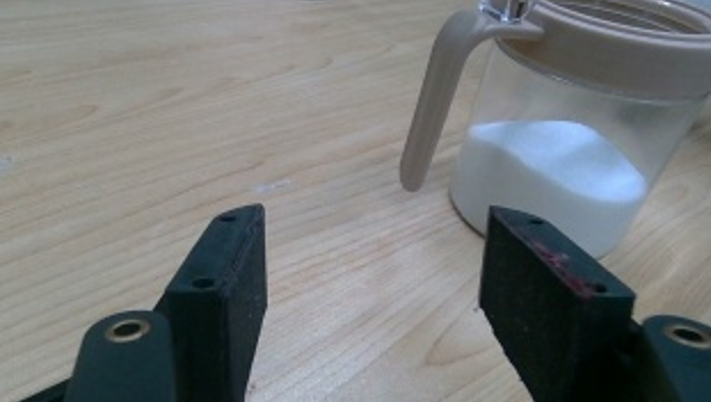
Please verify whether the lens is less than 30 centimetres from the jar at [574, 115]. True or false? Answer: True.
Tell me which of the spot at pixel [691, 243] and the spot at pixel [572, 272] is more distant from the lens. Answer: The spot at pixel [691, 243].
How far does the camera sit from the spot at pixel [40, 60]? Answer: Around 30.3 centimetres.
